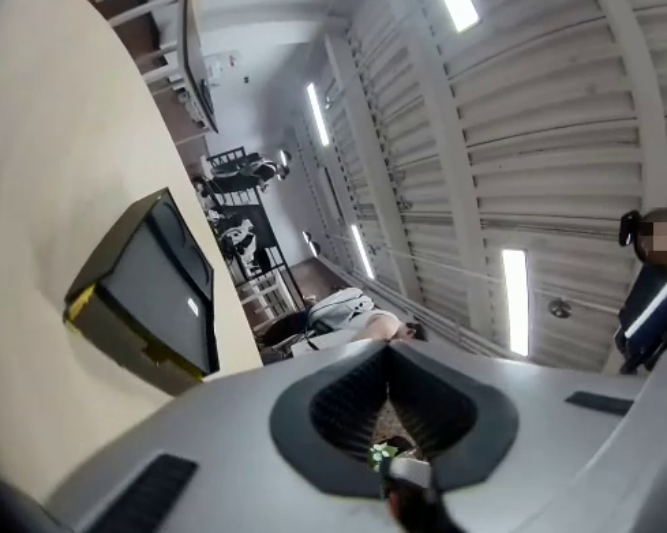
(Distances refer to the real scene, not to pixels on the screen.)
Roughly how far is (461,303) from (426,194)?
1.789m

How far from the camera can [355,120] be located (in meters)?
2.646

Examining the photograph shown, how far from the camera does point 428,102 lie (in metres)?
1.421

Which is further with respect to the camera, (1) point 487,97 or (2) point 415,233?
(2) point 415,233

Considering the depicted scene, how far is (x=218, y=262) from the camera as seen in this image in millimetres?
742

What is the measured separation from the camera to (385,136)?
8.498ft

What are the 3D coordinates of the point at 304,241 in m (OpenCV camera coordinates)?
(-0.720, -0.602, 5.152)

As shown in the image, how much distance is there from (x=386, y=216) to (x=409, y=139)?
1304 mm

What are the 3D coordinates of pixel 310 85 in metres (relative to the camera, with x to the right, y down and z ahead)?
(-0.578, -3.096, 2.814)

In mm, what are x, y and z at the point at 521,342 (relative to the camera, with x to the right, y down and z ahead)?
(1659, 787, 1355)

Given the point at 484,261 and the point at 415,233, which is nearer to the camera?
the point at 484,261

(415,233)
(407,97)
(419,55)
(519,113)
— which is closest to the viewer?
(519,113)

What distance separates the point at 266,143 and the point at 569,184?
5.398 m

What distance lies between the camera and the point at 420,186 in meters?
2.447

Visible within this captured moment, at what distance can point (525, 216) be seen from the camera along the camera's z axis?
1310 mm

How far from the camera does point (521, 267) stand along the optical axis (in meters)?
1.096

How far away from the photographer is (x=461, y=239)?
1935 mm

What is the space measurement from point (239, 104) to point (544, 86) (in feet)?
17.079

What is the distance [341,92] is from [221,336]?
3.472m

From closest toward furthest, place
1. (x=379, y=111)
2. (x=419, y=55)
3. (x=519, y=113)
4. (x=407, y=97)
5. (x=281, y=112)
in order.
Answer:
(x=519, y=113)
(x=419, y=55)
(x=407, y=97)
(x=379, y=111)
(x=281, y=112)

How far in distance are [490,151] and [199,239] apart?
220.4 centimetres

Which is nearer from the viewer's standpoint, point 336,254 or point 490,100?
point 490,100

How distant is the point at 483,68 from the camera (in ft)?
3.055
